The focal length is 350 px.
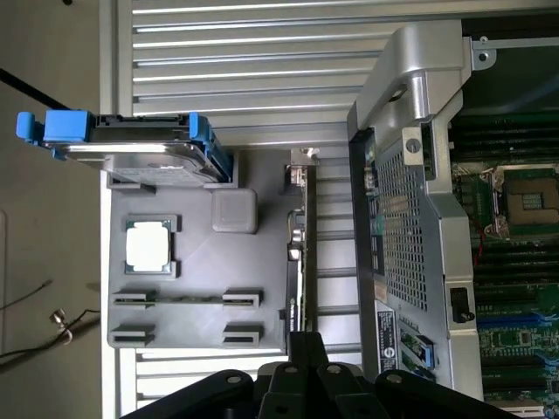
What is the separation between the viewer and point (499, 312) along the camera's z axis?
33.6 centimetres

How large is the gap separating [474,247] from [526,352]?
113 millimetres

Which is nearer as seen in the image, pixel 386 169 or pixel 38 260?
pixel 386 169

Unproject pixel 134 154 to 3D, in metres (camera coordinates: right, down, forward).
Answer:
(-0.096, -0.039, 0.230)

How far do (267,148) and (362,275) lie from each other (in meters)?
0.17

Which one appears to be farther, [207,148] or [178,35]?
[178,35]

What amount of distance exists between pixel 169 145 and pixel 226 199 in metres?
0.05

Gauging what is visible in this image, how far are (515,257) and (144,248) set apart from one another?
371 mm

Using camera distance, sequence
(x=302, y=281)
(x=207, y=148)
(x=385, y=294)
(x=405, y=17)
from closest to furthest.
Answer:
(x=207, y=148) → (x=302, y=281) → (x=385, y=294) → (x=405, y=17)

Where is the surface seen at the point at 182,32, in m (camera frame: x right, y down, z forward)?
(-0.108, -0.204, 0.384)

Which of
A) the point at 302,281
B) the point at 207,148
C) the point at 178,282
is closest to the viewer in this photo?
the point at 207,148

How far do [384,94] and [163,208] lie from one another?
0.24 meters

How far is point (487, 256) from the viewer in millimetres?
339

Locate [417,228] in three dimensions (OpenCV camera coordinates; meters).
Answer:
(0.092, 0.010, 0.226)

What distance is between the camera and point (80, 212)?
117.9cm

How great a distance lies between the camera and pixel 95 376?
1122mm

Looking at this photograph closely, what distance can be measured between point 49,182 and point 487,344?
134.6 cm

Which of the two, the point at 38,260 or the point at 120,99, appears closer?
the point at 120,99

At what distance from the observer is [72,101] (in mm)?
1216

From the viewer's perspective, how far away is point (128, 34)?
0.38 meters

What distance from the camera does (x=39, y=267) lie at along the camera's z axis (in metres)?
1.17

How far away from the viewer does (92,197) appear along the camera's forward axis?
1182 millimetres

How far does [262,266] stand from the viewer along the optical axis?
358 millimetres
